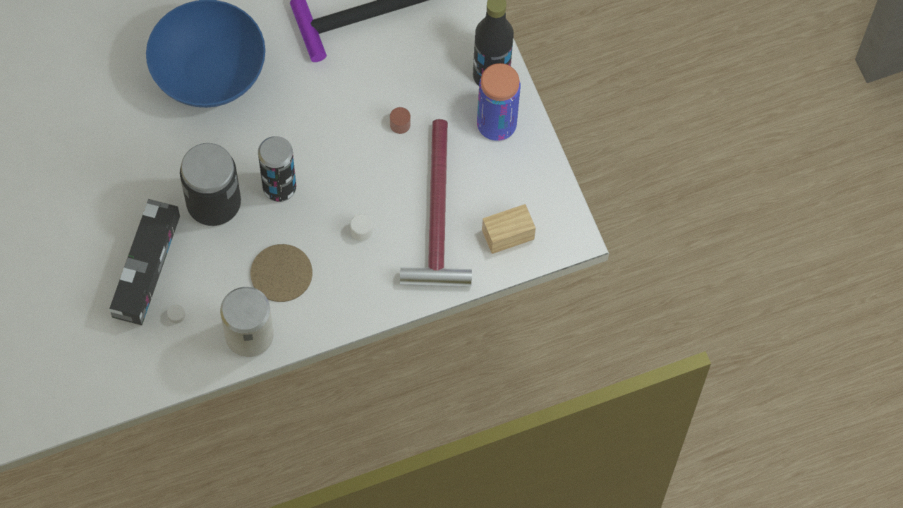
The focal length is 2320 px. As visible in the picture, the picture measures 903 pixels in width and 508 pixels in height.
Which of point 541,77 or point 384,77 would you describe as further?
point 541,77

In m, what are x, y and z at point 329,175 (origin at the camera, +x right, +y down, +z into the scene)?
(-0.192, -0.123, 3.640)

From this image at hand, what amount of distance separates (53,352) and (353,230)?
0.492 meters

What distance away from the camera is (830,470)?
440.5 cm

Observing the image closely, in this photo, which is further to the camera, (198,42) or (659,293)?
(659,293)

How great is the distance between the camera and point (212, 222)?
3.584 meters

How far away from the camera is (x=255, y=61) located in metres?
3.688

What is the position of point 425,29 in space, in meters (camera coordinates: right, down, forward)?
(-0.043, -0.363, 3.745)

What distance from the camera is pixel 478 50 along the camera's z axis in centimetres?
360.1

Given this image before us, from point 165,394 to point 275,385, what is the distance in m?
0.965

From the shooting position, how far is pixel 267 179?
3550mm

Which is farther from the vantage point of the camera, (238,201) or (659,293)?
(659,293)

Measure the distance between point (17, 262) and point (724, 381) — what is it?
1.512 meters

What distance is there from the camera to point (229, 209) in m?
3.565

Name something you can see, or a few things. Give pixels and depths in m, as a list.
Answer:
- box (144, 262): 3.535 m
- bowl (205, 53): 3.716 m

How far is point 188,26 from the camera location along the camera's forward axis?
12.180 feet

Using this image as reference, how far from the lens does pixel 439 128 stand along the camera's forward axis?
364.7 centimetres

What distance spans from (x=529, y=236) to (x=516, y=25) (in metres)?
1.263
